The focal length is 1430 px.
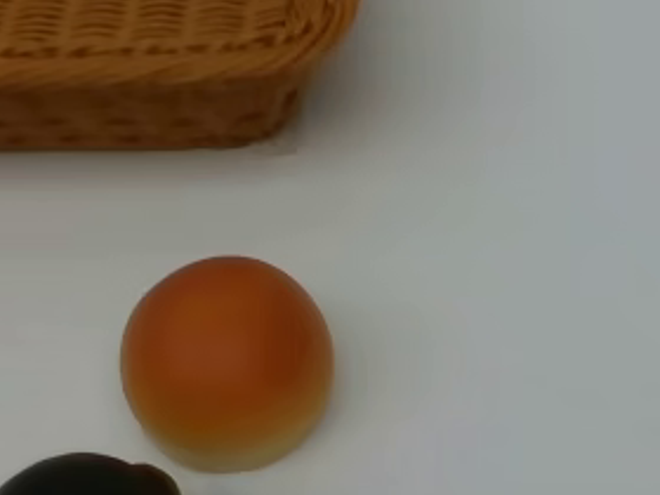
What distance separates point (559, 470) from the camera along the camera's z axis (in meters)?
0.44

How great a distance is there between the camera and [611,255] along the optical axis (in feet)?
1.65

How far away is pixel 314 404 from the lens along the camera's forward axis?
447 mm

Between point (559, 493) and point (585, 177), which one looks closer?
point (559, 493)

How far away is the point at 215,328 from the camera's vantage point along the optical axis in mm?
431

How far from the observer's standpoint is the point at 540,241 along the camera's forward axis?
0.51 metres

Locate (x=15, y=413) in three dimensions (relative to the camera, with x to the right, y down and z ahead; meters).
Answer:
(-0.102, 0.054, 0.473)

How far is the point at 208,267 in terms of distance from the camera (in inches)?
17.75

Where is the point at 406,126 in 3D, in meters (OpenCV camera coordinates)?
(0.030, -0.047, 0.555)

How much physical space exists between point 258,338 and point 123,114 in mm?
134

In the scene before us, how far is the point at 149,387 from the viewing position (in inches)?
17.14

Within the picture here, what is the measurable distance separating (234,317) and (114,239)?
10.5 cm

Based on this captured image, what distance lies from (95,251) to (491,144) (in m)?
0.15

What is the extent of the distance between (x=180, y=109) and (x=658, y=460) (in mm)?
213

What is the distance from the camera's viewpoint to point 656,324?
1.576ft

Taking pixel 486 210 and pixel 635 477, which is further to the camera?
pixel 486 210

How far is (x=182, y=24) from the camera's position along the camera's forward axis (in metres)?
0.62

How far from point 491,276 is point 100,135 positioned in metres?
0.16

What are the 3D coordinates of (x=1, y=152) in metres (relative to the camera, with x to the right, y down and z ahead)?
(-0.126, -0.037, 0.557)

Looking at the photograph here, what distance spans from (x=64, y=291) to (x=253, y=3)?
179 mm

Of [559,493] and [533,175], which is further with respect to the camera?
[533,175]
